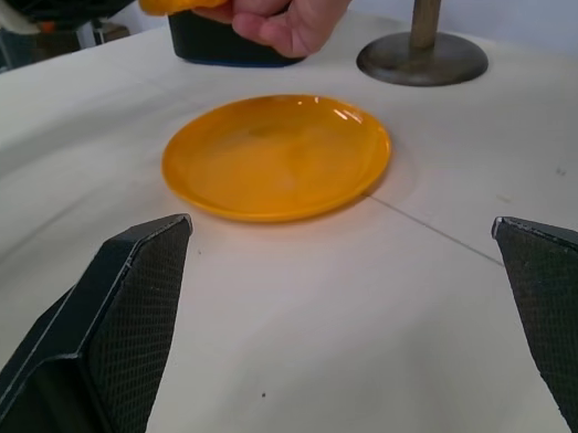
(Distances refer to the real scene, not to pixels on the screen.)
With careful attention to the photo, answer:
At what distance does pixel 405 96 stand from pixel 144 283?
0.482 meters

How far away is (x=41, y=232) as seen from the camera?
13.76 inches

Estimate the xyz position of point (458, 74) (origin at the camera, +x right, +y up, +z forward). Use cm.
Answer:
(18.8, 15.8, 48.3)

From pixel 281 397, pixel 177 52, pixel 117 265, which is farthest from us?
pixel 177 52

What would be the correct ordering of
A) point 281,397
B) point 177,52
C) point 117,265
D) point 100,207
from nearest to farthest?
1. point 117,265
2. point 281,397
3. point 100,207
4. point 177,52

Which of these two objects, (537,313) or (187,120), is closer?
(537,313)

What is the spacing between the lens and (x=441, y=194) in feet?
1.154

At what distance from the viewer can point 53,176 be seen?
415 mm

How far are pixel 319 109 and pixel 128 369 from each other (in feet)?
1.313

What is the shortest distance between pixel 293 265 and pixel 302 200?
64mm

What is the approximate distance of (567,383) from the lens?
0.253 feet

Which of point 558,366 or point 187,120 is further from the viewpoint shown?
point 187,120

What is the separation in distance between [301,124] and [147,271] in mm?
384

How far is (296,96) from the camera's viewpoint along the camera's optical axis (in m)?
0.455

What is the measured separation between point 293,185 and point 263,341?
6.03 inches

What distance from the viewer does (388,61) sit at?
20.77 inches

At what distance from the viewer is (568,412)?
0.252 ft

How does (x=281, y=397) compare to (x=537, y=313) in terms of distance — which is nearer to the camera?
(x=537, y=313)

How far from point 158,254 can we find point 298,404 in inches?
6.64

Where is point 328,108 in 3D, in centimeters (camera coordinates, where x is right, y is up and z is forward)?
(4.0, 10.8, 43.7)

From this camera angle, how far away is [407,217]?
0.336 m

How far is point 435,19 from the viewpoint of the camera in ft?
1.733

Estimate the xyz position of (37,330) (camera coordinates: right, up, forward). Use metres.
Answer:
(-0.036, -0.016, 0.061)
